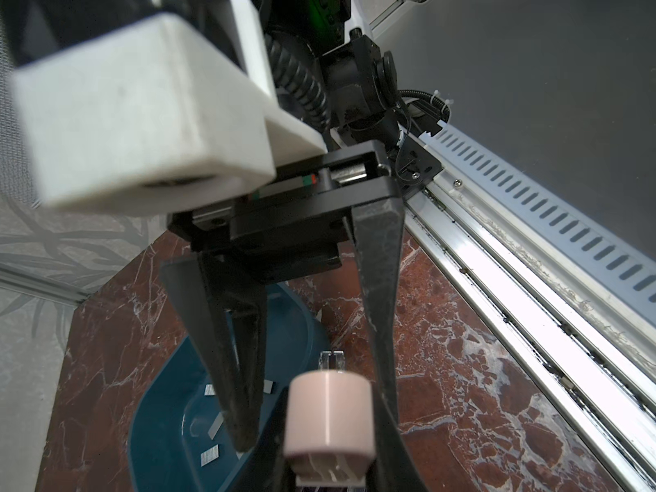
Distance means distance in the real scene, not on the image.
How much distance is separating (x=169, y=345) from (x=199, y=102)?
513 millimetres

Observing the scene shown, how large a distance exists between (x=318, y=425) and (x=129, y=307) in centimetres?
65.1

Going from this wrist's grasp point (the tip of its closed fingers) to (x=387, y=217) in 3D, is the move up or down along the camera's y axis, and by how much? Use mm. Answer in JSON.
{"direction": "up", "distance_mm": 60}

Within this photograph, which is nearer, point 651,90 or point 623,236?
point 623,236

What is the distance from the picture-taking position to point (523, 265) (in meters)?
0.266

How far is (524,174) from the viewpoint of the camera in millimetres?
303

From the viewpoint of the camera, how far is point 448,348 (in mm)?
267

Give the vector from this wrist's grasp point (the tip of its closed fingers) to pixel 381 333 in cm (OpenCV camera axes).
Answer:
(1.9, -2.0, 0.9)

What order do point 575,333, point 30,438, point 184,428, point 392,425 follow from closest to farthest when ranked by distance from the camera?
point 392,425 → point 575,333 → point 184,428 → point 30,438

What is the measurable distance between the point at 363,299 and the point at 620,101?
1.269ft

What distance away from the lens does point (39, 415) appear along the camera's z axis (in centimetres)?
54.6

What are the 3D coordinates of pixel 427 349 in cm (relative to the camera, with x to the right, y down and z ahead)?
(10.0, 9.7, 27.6)

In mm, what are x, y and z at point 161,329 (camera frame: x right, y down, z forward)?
(-289, 136, 488)

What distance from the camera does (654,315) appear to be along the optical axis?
20.9cm

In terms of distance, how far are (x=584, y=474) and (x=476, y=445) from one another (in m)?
0.068

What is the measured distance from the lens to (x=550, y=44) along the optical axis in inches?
14.21

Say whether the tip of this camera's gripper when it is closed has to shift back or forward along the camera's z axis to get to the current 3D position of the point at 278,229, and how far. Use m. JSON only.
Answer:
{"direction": "forward", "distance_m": 0.020}

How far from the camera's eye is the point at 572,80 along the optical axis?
32.4cm

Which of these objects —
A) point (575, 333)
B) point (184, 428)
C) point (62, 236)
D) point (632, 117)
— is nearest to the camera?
point (575, 333)

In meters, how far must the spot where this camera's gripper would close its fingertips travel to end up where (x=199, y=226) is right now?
0.092

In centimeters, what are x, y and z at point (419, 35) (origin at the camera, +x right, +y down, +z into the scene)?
(16.9, -36.4, 50.6)

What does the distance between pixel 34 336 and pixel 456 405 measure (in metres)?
0.846

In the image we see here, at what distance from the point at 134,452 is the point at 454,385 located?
35.2 cm

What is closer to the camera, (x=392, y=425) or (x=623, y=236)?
(x=392, y=425)

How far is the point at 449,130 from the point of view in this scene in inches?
14.83

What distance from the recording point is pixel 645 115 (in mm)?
271

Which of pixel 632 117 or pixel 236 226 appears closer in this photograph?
pixel 236 226
